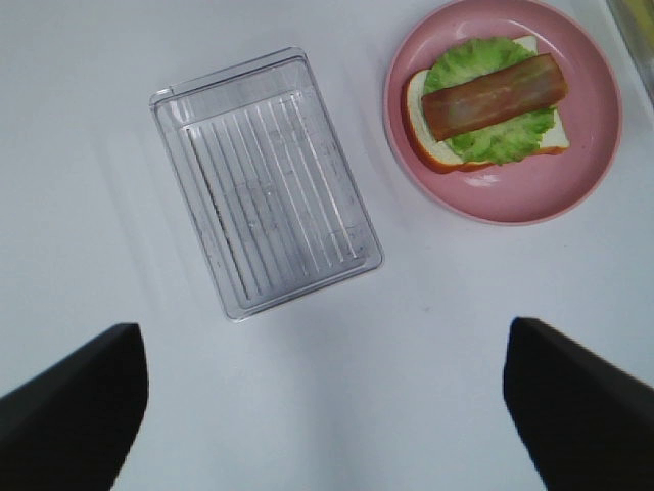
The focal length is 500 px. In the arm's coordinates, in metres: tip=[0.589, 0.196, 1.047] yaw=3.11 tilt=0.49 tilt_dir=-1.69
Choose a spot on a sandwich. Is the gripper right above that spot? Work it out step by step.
Sandwich: at (477, 112)
Spot straight below the gripper: (299, 304)
Error right in the picture ≈ 0.148 m
Error up in the picture ≈ 0.166 m
Picture right, in the arm's axes = (cos(yaw), sin(yaw)) = (cos(3.11), sin(3.11)) = (-1.000, 0.032)
Picture up, in the arm's axes = (-sin(yaw), cos(yaw)) = (-0.032, -1.000)
Move = error right × picture right + error up × picture up = 0.148 × (-1.000, 0.032) + 0.166 × (-0.032, -1.000) = (-0.153, -0.161) m
Target = tip + move = (0.589, 0.196) + (-0.153, -0.161) = (0.436, 0.035) m
Length of the move = √((-0.153)² + (-0.161)²) = 0.222 m
Lined up (within 0.02 m)? 0.222 ≥ 0.02, so no
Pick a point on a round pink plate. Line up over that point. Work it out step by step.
Round pink plate: at (532, 189)
Spot straight below the gripper: (299, 304)
Error right in the picture ≈ 0.208 m
Error up in the picture ≈ 0.106 m
Picture right, in the arm's axes = (cos(yaw), sin(yaw)) = (cos(3.11), sin(3.11)) = (-1.000, 0.032)
Picture up, in the arm's axes = (-sin(yaw), cos(yaw)) = (-0.032, -1.000)
Move = error right × picture right + error up × picture up = 0.208 × (-1.000, 0.032) + 0.106 × (-0.032, -1.000) = (-0.211, -0.099) m
Target = tip + move = (0.589, 0.196) + (-0.211, -0.099) = (0.378, 0.097) m
Length of the move = √((-0.211)² + (-0.099)²) = 0.233 m
Lined up already (within 0.02 m)? 0.233 ≥ 0.02, so no
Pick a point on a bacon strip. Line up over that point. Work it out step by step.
Bacon strip: at (514, 91)
Spot straight below the gripper: (299, 304)
Error right in the picture ≈ 0.180 m
Error up in the picture ≈ 0.185 m
Picture right, in the arm's axes = (cos(yaw), sin(yaw)) = (cos(3.11), sin(3.11)) = (-1.000, 0.032)
Picture up, in the arm's axes = (-sin(yaw), cos(yaw)) = (-0.032, -1.000)
Move = error right × picture right + error up × picture up = 0.180 × (-1.000, 0.032) + 0.185 × (-0.032, -1.000) = (-0.186, -0.179) m
Target = tip + move = (0.589, 0.196) + (-0.186, -0.179) = (0.403, 0.017) m
Length of the move = √((-0.186)² + (-0.179)²) = 0.258 m
Lined up already (within 0.02 m)? 0.258 ≥ 0.02, so no
